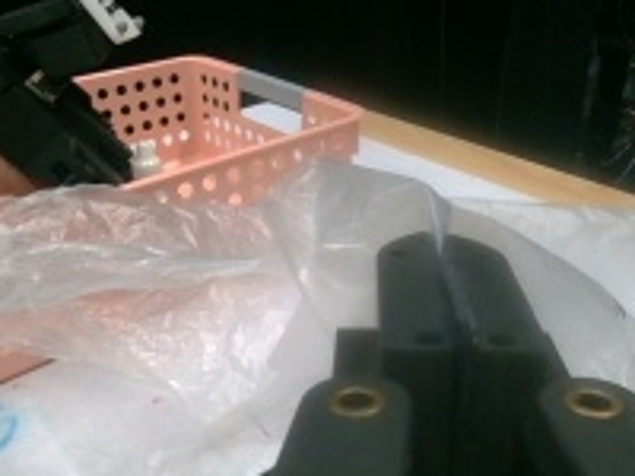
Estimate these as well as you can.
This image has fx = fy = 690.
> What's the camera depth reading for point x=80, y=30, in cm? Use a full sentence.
As far as I can tell, point x=80, y=30 is 33.7cm from the camera.
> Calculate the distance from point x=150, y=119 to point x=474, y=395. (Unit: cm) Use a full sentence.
The segment joining point x=150, y=119 and point x=474, y=395 has a length of 52.4cm.
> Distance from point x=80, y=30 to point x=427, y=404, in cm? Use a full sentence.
A straight line from point x=427, y=404 to point x=80, y=30 would be 30.6cm long.
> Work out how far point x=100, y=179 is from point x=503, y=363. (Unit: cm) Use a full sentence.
Point x=100, y=179 and point x=503, y=363 are 30.3cm apart.
